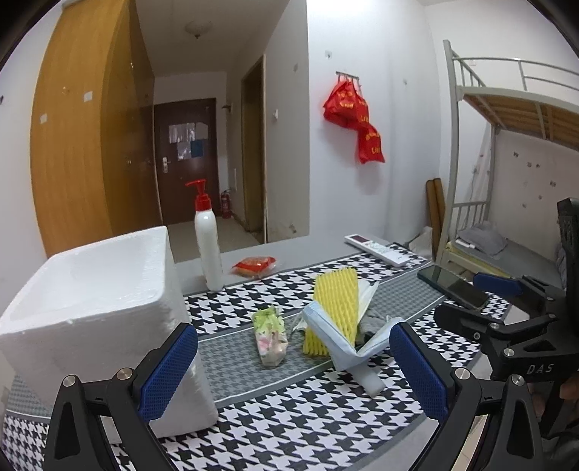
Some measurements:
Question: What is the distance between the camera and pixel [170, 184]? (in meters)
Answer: 3.344 m

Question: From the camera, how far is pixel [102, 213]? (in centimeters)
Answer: 103.3 cm

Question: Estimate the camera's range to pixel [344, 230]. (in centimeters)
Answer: 70.6 cm

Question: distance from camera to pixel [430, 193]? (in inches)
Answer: 79.0 in

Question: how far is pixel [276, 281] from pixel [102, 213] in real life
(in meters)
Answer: 1.250 m

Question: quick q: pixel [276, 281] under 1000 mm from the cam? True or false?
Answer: true

